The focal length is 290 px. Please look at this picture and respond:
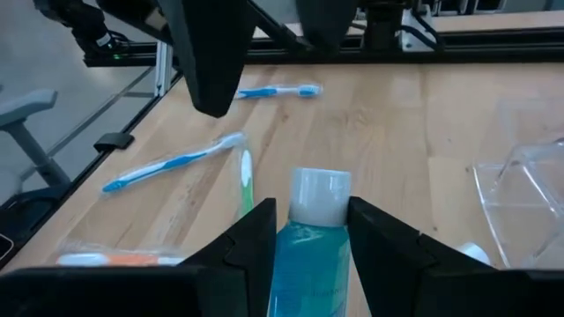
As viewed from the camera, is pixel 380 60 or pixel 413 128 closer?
pixel 413 128

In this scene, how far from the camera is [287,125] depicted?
0.39 m

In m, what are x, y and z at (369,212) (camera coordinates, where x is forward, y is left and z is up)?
(0.090, -0.027, -0.017)

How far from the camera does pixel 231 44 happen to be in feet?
0.36

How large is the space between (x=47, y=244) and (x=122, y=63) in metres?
0.47

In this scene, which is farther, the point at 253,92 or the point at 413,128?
the point at 253,92

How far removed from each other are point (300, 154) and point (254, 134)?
0.08 meters

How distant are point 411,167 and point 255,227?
271 mm

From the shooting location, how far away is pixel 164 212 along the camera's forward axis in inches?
12.43

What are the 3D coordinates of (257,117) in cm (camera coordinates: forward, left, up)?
(41.5, 3.8, 6.2)

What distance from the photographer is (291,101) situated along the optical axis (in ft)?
1.41

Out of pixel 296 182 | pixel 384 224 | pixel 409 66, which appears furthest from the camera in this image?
pixel 409 66

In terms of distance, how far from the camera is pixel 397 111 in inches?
14.85

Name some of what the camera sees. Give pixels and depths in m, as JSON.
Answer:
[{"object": "white cap", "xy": [320, 197], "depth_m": 0.097}]

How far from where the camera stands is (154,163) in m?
0.37

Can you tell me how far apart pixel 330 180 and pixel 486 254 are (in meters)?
0.20

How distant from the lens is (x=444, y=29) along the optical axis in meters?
0.49

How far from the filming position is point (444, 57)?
43.4 centimetres
